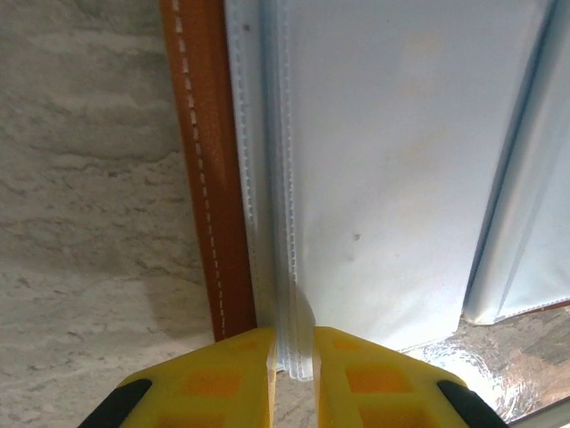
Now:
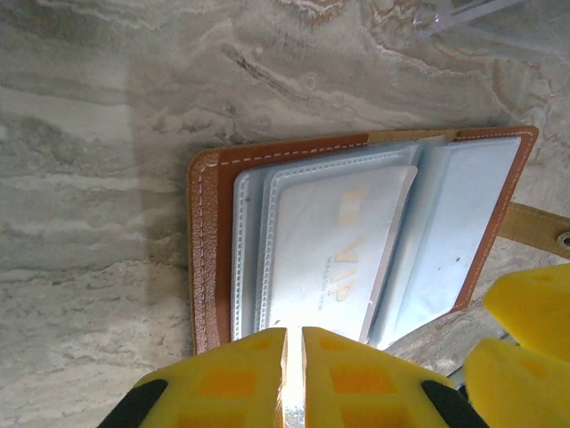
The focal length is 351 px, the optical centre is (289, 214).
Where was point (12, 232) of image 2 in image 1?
[55, 107]
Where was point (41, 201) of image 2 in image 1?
[76, 67]
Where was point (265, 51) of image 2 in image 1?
out of view
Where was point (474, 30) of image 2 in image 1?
out of view
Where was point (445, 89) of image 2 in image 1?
out of view
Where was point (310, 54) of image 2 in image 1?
out of view
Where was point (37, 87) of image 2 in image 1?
out of view
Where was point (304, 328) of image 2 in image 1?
on the gripper
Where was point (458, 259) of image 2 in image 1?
out of view
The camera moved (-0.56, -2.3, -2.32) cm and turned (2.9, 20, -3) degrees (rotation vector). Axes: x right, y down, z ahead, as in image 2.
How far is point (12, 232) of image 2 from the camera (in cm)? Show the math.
In image 1: (55, 107)
Lens distortion: small
Without the rotation = (55, 107) rotated by (-2.9, -20, 3) degrees = (-171, 68)
Parallax in x = -171 − 12 = -183 px
Pixels from centre = -171 − 289 = -460 px
Depth = (focal length × move right − pixels from centre × move ahead) / parallax = (351 × (-0.56) − (-460) × (-2.32)) / (-183) = (-196.56 − 1067.2) / (-183) = -1263.76 / (-183) = 6.9 cm
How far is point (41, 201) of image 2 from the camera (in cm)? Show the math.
In image 1: (76, 67)
Lens distortion: small
Without the rotation = (76, 67) rotated by (-2.9, -20, 3) degrees = (-126, 22)
Parallax in y = 22 − 201 = -179 px
Pixels from centre = 22 − 214 = -192 px
Depth = (focal length × move down − pixels from centre × move ahead) / parallax = (351 × (-2.3) − (-192) × (-2.32)) / (-179) = (-807.3 − 445.44) / (-179) = -1252.74 / (-179) = 7.0 cm
